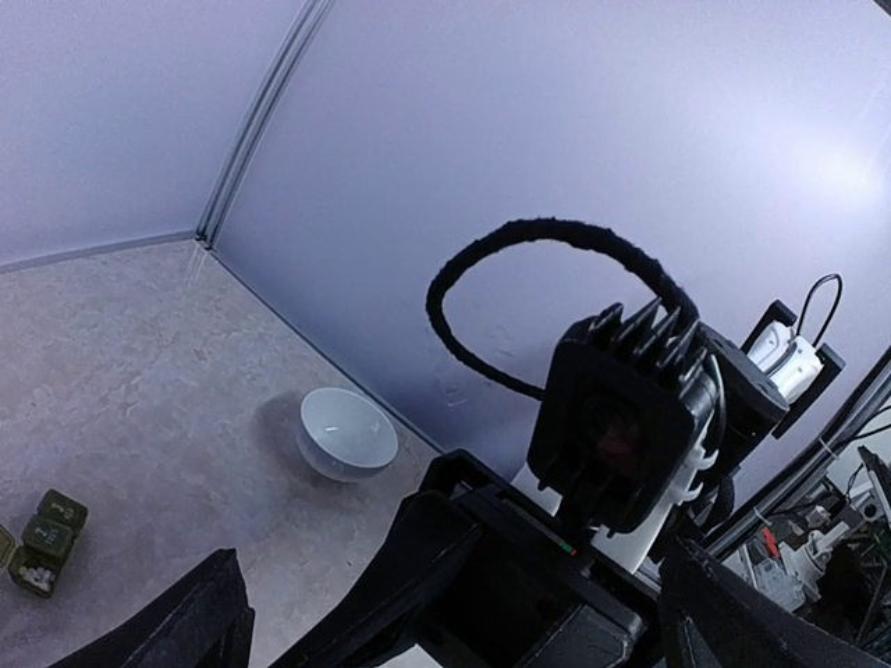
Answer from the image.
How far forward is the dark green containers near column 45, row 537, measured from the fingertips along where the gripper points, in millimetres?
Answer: It's 106 millimetres.
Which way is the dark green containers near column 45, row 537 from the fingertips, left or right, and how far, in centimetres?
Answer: Just about 30.3 centimetres to the left.
